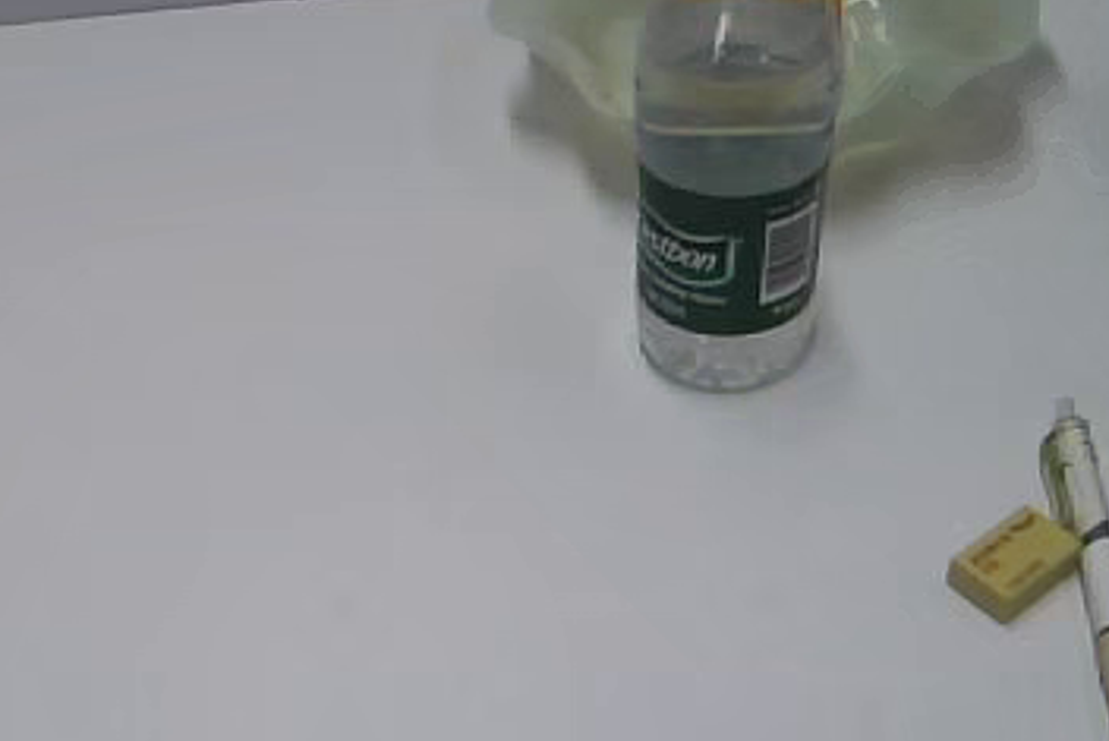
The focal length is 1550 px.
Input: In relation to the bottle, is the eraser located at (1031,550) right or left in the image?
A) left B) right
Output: B
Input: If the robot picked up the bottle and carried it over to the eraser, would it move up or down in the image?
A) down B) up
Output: A
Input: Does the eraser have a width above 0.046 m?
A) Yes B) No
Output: B
